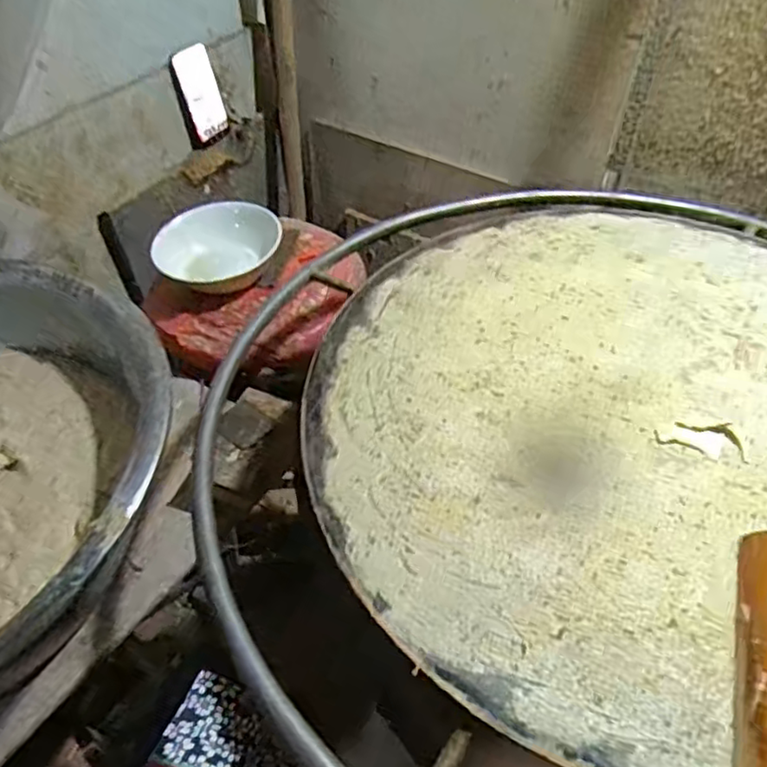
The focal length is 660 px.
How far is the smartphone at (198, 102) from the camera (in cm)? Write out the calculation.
Opposite edges: (184, 48), (213, 143)
Actual size parallel to the image plane ~ 17.6 cm
Size in the image = sqrt((213 - 184)**2 + (143 - 48)**2) = 99 px
Distance = focal length * actual size / size in the image = 660 * 17.6 / 99 = 117.3 cm
